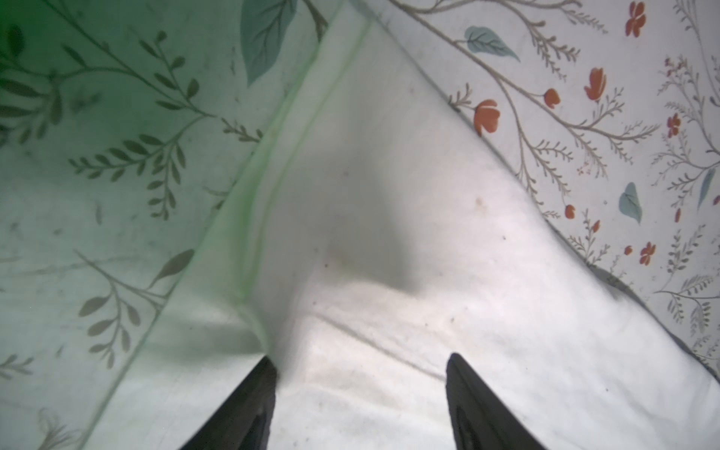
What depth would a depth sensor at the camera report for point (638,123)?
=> roughly 6.0 inches
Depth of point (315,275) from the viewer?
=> roughly 4.2 inches
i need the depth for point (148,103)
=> roughly 3.1 inches
